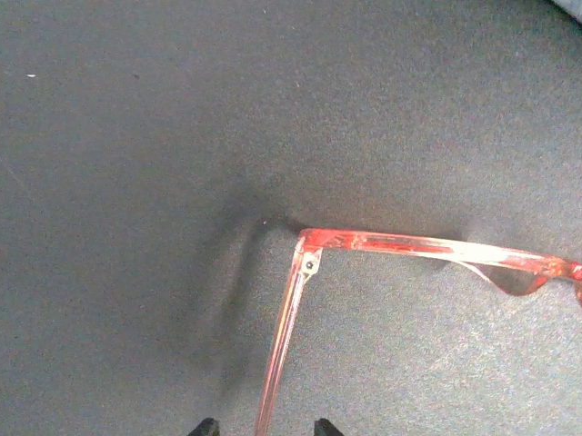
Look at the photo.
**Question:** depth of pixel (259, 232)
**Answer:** It's about 12.9 centimetres away.

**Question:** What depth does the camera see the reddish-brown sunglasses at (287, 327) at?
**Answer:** Roughly 13.0 centimetres.

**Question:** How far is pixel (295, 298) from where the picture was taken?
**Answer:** It's 13.0 centimetres away.

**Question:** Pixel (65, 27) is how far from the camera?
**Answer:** The camera is 12.5 centimetres from pixel (65, 27).

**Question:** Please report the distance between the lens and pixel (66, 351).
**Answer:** 12.7 centimetres or so.

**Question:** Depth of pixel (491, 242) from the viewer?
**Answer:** 13.2 centimetres.

